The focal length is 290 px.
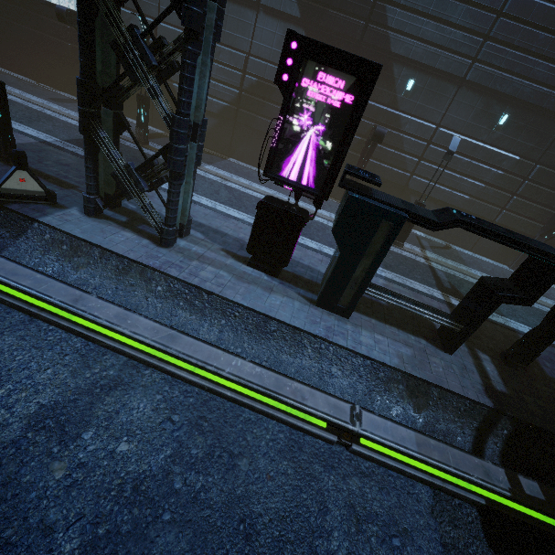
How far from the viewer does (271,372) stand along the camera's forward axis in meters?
6.80

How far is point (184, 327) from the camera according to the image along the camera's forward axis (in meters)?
7.80

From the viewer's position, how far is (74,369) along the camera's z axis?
6224 millimetres

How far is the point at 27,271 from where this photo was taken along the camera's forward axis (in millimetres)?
7121

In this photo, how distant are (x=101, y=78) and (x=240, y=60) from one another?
13.2 meters

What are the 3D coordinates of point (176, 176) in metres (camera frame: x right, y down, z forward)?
(-2.71, -2.71, 7.98)

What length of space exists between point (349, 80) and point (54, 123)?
52.6 ft

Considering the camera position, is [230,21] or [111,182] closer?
[111,182]

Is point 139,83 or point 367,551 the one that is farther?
point 139,83

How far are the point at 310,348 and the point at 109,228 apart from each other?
7.04m

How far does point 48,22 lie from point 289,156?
23412mm

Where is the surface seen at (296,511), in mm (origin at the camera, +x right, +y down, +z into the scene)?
(355, 4299, 5287)

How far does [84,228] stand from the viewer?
8.64 metres

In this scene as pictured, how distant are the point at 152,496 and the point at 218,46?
71.7 feet

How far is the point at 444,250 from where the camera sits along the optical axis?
1829 centimetres

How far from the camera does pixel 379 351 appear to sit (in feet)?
26.5

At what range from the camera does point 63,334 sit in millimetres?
6839

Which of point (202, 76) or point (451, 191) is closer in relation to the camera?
point (202, 76)

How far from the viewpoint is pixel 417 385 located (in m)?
7.72

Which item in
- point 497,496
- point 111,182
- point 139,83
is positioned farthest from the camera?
point 111,182

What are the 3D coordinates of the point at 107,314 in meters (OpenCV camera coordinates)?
(-3.91, 0.87, 6.75)

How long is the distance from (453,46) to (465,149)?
525 centimetres

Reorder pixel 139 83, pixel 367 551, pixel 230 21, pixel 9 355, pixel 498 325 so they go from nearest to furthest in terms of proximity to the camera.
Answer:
pixel 367 551 → pixel 9 355 → pixel 139 83 → pixel 498 325 → pixel 230 21
